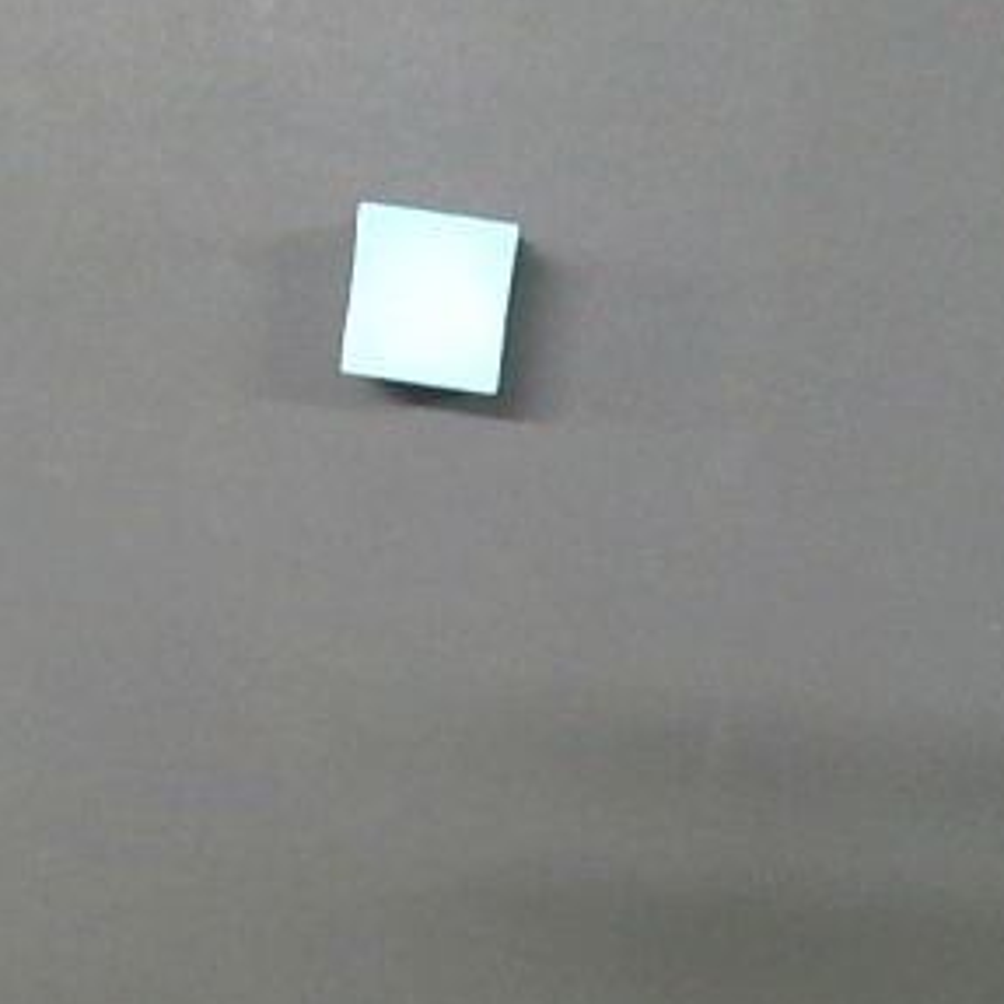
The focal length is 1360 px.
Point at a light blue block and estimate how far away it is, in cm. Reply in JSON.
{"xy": [428, 292], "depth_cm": 49.4}
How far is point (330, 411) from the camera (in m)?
0.569
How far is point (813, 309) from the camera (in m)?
0.546
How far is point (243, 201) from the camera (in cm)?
54.9
